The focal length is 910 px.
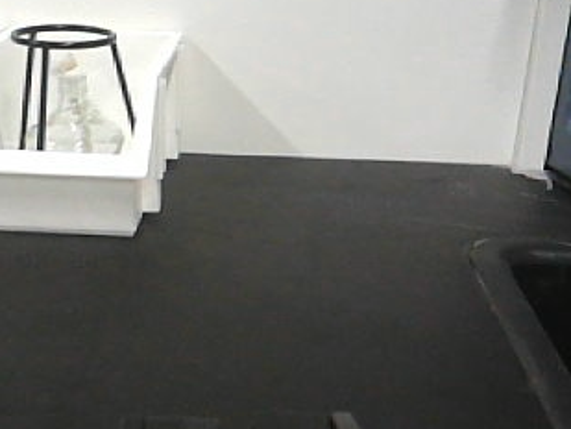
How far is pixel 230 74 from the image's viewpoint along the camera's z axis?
0.85 meters

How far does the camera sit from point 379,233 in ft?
2.31

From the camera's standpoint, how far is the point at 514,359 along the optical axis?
533 millimetres

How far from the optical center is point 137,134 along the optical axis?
639mm

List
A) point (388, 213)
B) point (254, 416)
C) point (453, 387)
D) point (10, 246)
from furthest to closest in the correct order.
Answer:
point (388, 213) > point (10, 246) > point (453, 387) > point (254, 416)

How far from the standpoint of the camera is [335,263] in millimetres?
645

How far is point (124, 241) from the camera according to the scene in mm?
663

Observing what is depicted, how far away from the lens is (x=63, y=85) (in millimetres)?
692

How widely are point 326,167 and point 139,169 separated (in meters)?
0.26

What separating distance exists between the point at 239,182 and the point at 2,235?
0.721 feet

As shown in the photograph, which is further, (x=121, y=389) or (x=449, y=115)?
(x=449, y=115)

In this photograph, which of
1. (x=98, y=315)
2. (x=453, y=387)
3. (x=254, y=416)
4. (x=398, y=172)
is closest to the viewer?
(x=254, y=416)

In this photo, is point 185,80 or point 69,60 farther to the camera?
point 185,80

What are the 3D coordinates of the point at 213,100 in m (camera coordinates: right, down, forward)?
(-0.068, -0.107, 0.860)

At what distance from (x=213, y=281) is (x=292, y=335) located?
0.09 metres

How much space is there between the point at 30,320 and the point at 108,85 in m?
0.26

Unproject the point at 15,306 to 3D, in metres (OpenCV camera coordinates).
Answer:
(-0.167, 0.057, 0.559)

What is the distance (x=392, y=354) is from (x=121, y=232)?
0.24 m

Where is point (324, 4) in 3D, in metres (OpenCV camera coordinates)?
(0.034, -0.188, 0.829)

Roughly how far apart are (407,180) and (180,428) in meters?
0.73

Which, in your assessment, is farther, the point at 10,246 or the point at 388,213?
the point at 388,213

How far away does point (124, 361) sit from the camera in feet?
1.66

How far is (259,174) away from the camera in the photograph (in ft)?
2.69
